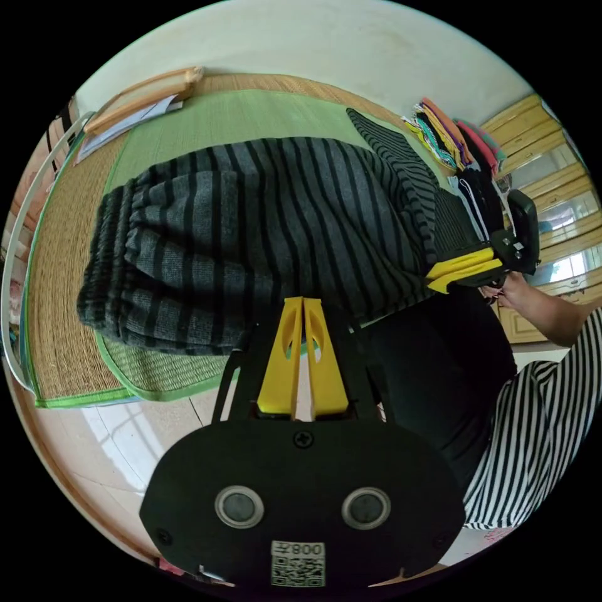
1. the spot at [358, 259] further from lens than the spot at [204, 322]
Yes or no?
Yes.
